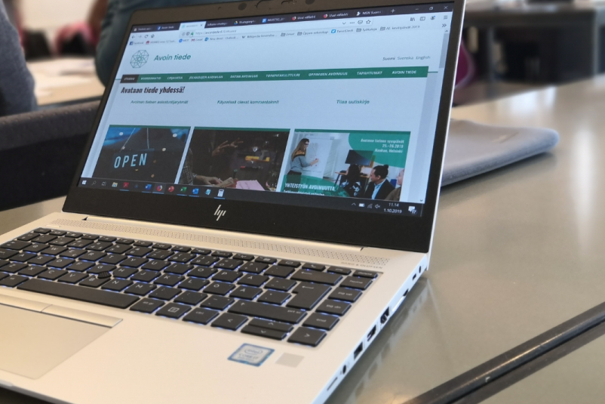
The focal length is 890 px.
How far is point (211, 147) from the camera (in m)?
0.702
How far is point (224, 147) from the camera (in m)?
0.695
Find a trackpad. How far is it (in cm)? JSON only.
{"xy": [7, 338], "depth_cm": 53.6}
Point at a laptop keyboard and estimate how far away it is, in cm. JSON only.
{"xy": [176, 282], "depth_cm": 58.0}
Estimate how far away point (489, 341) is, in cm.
51.4
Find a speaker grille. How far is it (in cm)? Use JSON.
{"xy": [229, 243], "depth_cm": 64.3}
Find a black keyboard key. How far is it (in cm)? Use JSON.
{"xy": [79, 293], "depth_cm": 58.2}
